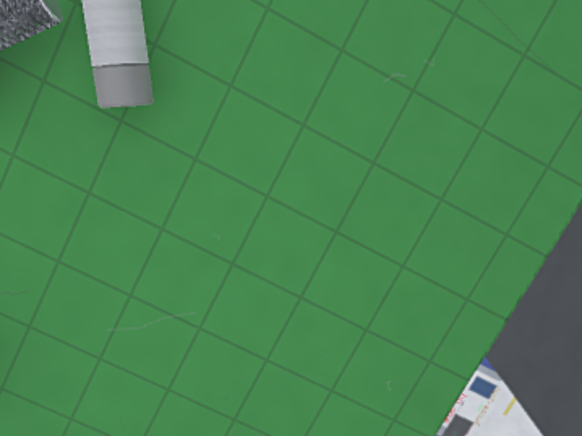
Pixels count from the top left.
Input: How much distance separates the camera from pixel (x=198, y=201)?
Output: 252mm
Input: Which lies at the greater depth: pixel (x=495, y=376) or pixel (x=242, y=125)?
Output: pixel (x=495, y=376)
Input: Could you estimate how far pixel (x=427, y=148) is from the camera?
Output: 248mm
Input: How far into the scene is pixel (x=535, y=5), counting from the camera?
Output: 238mm
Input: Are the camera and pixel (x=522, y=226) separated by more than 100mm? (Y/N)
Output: Y
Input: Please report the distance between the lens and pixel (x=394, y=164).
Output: 249mm
